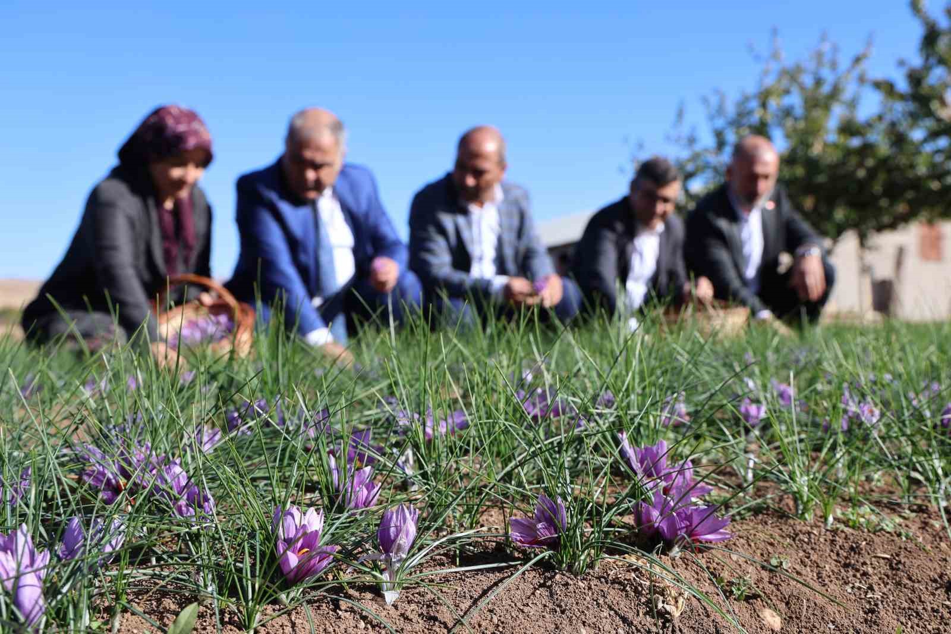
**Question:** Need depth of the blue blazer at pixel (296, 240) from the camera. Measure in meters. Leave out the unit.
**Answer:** 4.414

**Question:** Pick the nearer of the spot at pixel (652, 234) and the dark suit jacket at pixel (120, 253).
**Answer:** dark suit jacket at pixel (120, 253)

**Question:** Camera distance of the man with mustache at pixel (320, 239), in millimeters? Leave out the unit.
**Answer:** 4439

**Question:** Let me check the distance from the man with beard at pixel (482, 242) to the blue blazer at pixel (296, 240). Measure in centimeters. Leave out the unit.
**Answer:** 78.1

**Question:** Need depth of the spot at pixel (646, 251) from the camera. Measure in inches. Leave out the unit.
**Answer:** 191.0

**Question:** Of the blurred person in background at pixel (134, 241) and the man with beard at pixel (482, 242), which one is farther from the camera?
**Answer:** man with beard

